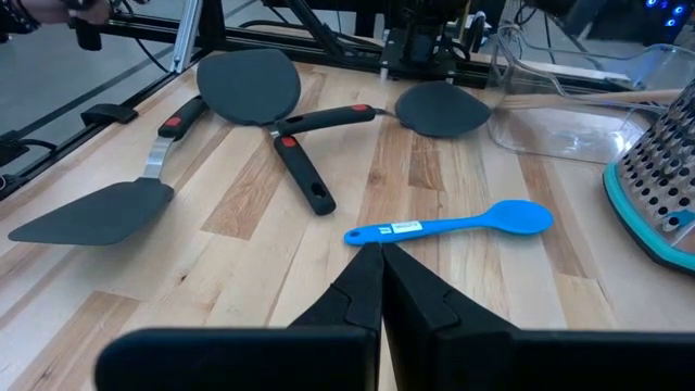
Query: Who's closer to the camera, point (265, 242) or point (244, 127)?
Result: point (265, 242)
Query: I'm wondering how far point (321, 252) is from point (244, 127).
Result: 8.7 in
Query: Could you tell me how far apart point (319, 87) and point (265, 242) really are?
Result: 12.5 in
Query: Okay, how far behind point (289, 167) does point (319, 87) sit?
Result: 7.0 in
